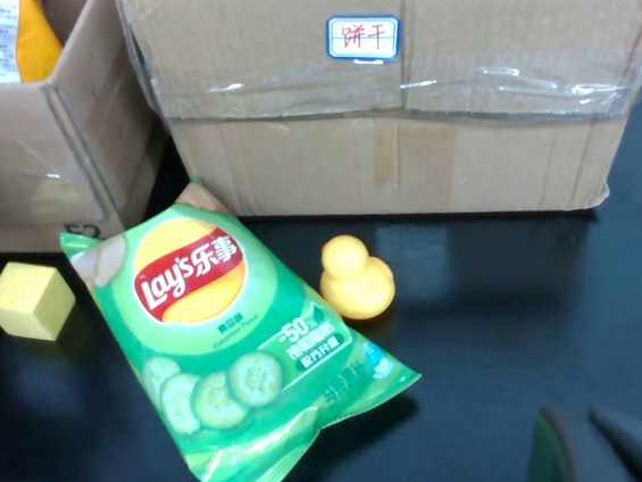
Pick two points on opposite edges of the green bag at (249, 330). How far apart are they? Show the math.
Real size: about 15.6 cm
Endpoints: (187, 205), (308, 447)
Size in pixels = sqrt((308 - 187)^2 + (447 - 205)^2) = 271 px
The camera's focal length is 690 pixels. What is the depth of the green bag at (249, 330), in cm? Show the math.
Distance from the camera = focal length * real size / size in pixels = 690 * 15.6 / 271 = 39.7 cm
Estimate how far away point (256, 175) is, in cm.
47.0
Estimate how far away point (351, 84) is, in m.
0.390
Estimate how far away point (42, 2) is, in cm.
53.8
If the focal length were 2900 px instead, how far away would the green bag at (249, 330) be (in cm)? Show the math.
Distance from the camera = focal length * real size / size in pixels = 2900 * 15.6 / 271 = 166.9 cm
